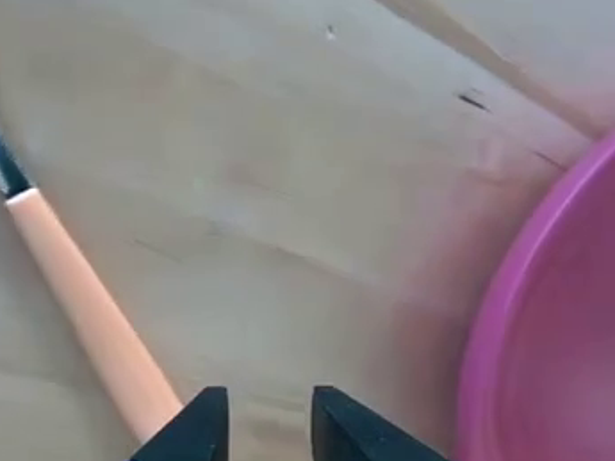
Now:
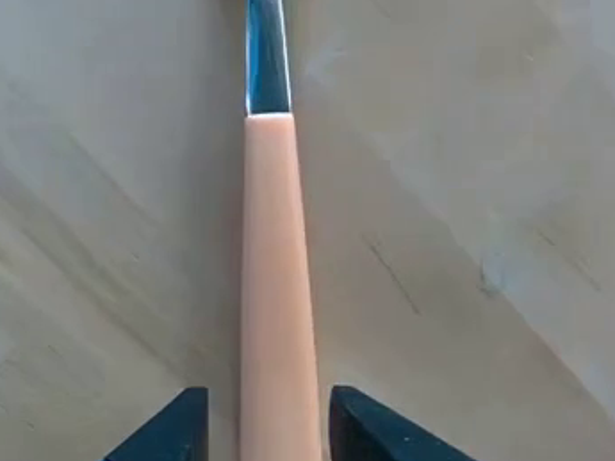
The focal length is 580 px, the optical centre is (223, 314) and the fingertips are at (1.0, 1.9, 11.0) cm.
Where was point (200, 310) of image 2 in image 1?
[43, 334]
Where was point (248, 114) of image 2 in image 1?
[5, 200]
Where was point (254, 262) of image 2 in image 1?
[59, 290]
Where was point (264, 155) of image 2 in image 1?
[31, 222]
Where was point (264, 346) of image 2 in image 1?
[94, 339]
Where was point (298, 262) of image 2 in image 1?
[90, 278]
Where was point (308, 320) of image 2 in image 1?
[114, 308]
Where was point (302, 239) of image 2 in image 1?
[83, 261]
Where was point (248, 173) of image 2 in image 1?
[25, 237]
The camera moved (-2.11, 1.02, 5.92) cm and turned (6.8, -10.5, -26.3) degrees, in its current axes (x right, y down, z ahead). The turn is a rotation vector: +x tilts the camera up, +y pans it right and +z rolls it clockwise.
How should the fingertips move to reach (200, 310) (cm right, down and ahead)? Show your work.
In image 1: (43, 334)
Lens distortion: small
Without the rotation = (43, 334) rotated by (-6.8, 10.5, 26.3) degrees = (145, 343)
Shift in x = 145 - 200 = -55 px
Pixels from centre = 145 - 223 = -78 px
Depth = (focal length * move right - pixels from centre * move ahead) / shift = (580 * (-2.11) - (-78) * 5.92) / (-55) = (-1223.8 - (-461.76)) / (-55) = -762.04 / (-55) = 13.9 cm
Right of the camera = (x - centre x) * depth / focal length = (200 - 223) * 13.9 / 580 = -0.6 cm
Down from the camera = (y - centre y) * depth / focal length = (310 - 314) * 13.9 / 580 = -0.1 cm
From the fingertips = (right, down, depth) - fingertips = (-0.6, -0.1, 13.9) - (1.0, 1.9, 11.0) = (-1.6, -2.0, 2.9) cm
Between the fingers? no
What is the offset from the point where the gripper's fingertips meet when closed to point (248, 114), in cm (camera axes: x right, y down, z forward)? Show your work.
In image 1: (5, 200)
Lens distortion: small
Without the rotation = (5, 200) rotated by (-6.8, 10.5, 26.3) degrees = (172, 215)
Shift in y = 215 - 114 = 101 px
Pixels from centre = 215 - 314 = -99 px
Depth = (focal length * move down - pixels from centre * move ahead) / shift = (580 * 1.02 - (-99) * 5.92) / 101 = (591.6 - (-586.08)) / 101 = 1177.68 / 101 = 11.7 cm
Right of the camera = (x - centre x) * depth / focal length = (248 - 223) * 11.7 / 580 = 0.5 cm
Down from the camera = (y - centre y) * depth / focal length = (114 - 314) * 11.7 / 580 = -4.0 cm
From the fingertips = (right, down, depth) - fingertips = (0.5, -4.0, 11.7) - (1.0, 1.9, 11.0) = (-0.5, -5.9, 0.7) cm
Between the fingers? no
